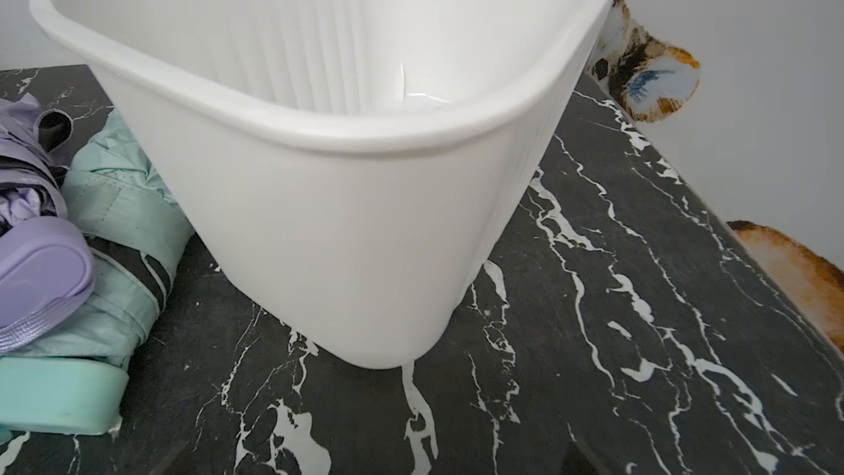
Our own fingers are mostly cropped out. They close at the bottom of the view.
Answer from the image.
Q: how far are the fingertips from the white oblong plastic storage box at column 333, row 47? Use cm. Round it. 23 centimeters
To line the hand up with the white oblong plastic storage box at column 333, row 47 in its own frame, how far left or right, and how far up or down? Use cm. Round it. 3 centimeters to the left, 8 centimeters up
